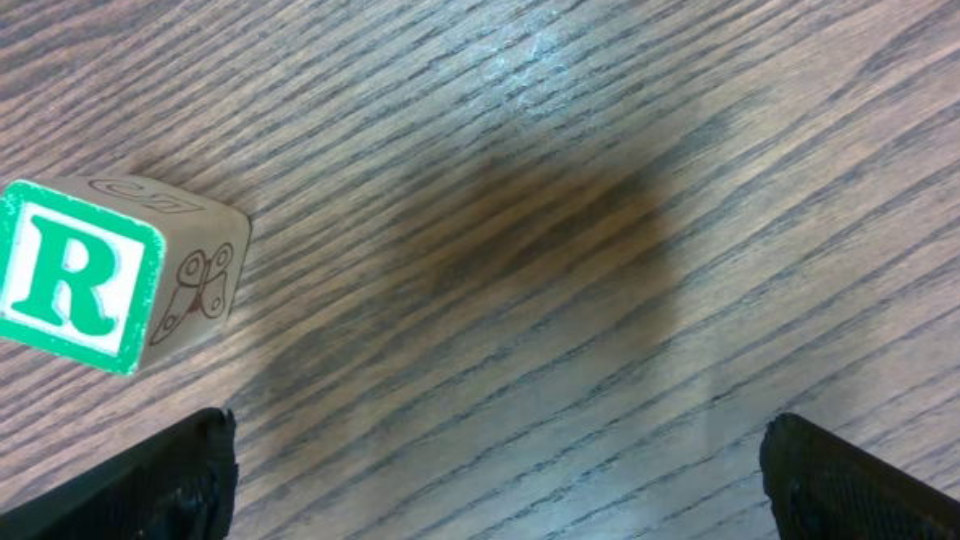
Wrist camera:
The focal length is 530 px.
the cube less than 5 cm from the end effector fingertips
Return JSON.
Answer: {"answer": false}
